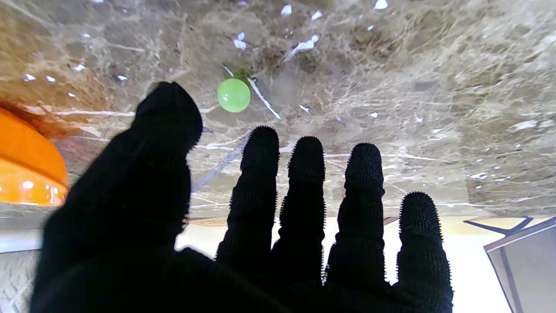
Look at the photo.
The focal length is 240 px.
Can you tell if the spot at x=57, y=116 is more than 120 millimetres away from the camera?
yes
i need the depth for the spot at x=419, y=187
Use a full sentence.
The spot at x=419, y=187 appears at a camera distance of 284 millimetres.
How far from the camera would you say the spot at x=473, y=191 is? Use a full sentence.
The spot at x=473, y=191 lies at roughly 292 millimetres from the camera.
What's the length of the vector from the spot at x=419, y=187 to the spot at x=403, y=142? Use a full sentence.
The vector from the spot at x=419, y=187 to the spot at x=403, y=142 has a length of 116 millimetres.
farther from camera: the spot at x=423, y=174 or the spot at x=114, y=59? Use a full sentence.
Between the spot at x=423, y=174 and the spot at x=114, y=59, the greater distance from the camera belongs to the spot at x=423, y=174.
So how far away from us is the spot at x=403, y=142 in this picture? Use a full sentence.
Measured from the camera, the spot at x=403, y=142 is 199 millimetres away.
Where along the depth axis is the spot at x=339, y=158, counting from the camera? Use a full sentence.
The estimated depth of the spot at x=339, y=158 from the camera is 229 millimetres.
